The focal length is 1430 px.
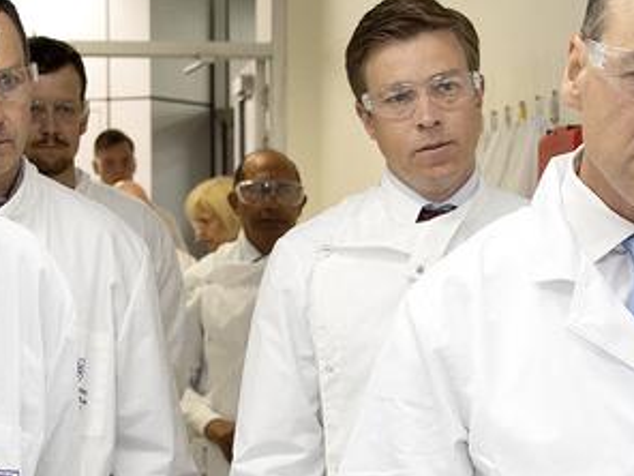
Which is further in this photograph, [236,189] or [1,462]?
[236,189]

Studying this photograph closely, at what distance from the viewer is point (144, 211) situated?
3.67m

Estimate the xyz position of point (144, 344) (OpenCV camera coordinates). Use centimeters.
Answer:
(-28, 17, 228)

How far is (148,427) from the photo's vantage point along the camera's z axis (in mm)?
2241

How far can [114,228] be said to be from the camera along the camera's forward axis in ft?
7.78

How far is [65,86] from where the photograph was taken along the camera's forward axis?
3.08 metres

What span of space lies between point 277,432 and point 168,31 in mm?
6225

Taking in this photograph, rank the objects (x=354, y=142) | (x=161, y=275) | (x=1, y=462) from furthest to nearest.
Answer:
(x=354, y=142) > (x=161, y=275) > (x=1, y=462)

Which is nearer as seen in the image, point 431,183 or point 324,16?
point 431,183

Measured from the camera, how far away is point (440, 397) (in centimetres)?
156

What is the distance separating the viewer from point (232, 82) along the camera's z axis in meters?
8.83

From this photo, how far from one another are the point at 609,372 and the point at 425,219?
94 cm

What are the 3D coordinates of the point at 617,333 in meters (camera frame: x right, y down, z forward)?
(0.32, 0.10, 1.53)

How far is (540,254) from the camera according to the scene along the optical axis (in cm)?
161

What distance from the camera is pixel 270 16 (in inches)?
297

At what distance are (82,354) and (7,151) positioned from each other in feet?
1.19

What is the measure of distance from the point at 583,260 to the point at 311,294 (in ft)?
2.74

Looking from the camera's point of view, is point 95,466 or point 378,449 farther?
point 95,466

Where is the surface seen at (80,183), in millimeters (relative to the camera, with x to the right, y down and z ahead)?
(-571, -132, 3424)

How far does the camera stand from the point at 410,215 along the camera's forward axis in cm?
241

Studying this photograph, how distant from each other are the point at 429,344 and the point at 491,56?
10.2ft

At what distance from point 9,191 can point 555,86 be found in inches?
75.1

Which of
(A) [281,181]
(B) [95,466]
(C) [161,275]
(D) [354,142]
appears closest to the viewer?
(B) [95,466]
